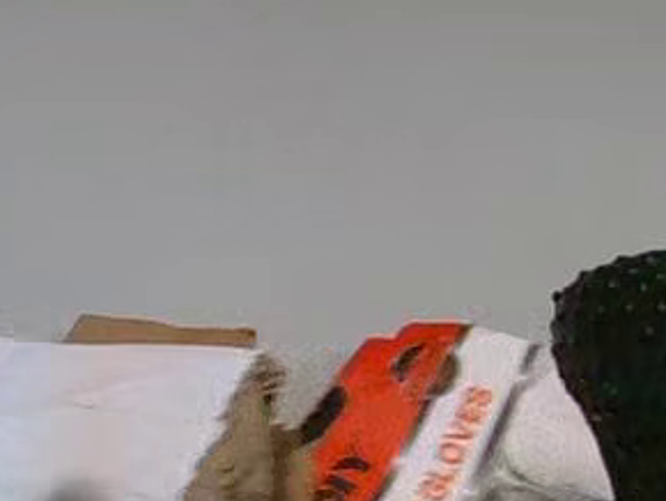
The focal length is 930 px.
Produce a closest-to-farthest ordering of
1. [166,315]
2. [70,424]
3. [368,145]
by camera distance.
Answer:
1. [70,424]
2. [166,315]
3. [368,145]

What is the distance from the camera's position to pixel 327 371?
0.619ft

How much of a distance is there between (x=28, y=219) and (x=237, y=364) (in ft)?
0.366

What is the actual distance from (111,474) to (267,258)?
0.090 m

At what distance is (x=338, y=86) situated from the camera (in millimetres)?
293

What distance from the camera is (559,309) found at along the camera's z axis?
11.4 centimetres

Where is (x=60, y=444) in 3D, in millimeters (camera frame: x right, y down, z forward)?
(-43, 31, 143)

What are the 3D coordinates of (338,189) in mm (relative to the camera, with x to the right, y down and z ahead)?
(1, -16, 244)

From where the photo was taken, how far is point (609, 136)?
0.862ft

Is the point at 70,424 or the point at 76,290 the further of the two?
the point at 76,290

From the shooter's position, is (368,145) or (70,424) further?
(368,145)

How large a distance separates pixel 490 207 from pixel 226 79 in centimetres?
10.8

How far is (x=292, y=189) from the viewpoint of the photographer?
0.801 feet

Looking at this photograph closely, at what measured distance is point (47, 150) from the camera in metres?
0.266

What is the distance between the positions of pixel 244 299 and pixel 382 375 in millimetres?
47

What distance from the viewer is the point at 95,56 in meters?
0.322

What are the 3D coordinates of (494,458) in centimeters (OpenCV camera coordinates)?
(2.6, 3.4, 15.9)

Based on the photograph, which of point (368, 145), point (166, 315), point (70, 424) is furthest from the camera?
point (368, 145)

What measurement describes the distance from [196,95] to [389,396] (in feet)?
0.508

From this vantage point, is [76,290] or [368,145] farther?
[368,145]

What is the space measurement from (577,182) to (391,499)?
0.120 metres

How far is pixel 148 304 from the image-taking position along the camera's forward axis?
0.206 m

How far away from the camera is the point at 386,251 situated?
221mm
